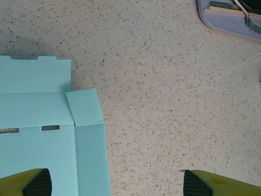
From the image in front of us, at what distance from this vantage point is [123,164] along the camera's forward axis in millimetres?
290

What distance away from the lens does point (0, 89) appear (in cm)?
22.1

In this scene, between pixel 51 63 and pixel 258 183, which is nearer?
pixel 51 63

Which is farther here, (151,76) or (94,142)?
(151,76)

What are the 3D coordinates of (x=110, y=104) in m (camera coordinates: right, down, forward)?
(-0.029, 0.010, 0.297)

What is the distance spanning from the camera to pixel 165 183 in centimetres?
31.7

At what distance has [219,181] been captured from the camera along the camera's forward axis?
78 millimetres

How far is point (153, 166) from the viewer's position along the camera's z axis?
31.2 centimetres

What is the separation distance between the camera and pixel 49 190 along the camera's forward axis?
8.9 centimetres

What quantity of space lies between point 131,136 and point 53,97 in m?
0.12

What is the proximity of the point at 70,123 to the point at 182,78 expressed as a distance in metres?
0.22

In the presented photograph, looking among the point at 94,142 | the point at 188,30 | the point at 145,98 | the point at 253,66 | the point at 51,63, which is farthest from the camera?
the point at 253,66

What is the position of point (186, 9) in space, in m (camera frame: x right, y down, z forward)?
(0.107, -0.170, 0.416)

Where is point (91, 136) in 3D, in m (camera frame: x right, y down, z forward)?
(-0.047, 0.046, 0.245)

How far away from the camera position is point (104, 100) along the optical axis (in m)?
0.29

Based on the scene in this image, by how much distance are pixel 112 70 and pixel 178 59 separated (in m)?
0.14

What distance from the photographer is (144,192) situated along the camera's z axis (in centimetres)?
29.7

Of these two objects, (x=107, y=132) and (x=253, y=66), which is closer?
(x=107, y=132)

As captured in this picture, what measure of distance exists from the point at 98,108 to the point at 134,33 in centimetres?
16.2

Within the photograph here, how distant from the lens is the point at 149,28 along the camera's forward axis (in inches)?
14.19

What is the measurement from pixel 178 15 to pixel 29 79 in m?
0.30

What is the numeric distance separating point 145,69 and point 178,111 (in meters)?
0.09

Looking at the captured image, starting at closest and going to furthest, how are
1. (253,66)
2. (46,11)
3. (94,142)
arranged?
1. (94,142)
2. (46,11)
3. (253,66)
